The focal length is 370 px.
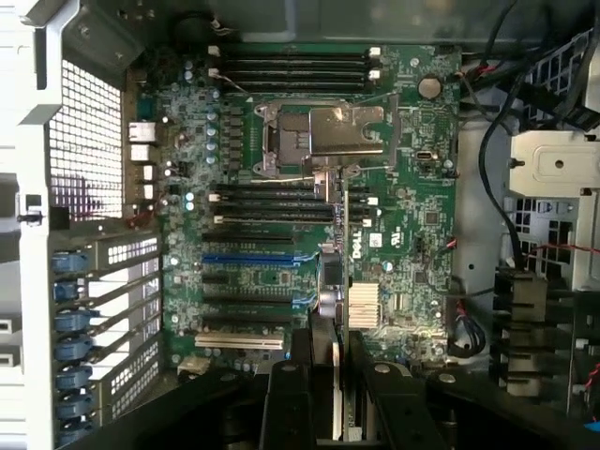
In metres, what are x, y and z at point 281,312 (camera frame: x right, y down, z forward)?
(-0.018, 0.082, 0.364)

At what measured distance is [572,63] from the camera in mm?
282

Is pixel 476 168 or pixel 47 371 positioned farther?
pixel 476 168

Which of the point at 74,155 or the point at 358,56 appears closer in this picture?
the point at 74,155

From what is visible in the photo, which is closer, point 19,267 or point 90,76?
point 90,76

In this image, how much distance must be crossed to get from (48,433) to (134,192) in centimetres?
19.9

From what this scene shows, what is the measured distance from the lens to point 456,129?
0.340 metres

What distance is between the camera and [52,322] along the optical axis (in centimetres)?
22.1

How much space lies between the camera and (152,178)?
0.347 meters

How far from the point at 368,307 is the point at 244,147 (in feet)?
0.637

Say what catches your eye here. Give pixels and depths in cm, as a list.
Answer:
- motherboard (412,235): 35.3 cm
- silver heatsink (365,304): 35.4 cm
- gpu (337,376): 12.4 cm

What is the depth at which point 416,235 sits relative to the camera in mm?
353

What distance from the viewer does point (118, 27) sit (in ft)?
0.861

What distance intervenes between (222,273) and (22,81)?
11.64 inches

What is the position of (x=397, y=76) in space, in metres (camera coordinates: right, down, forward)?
(0.091, -0.143, 0.342)

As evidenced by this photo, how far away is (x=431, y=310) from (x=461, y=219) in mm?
94

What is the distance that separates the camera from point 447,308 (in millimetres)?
356

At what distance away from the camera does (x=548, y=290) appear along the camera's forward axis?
0.924ft
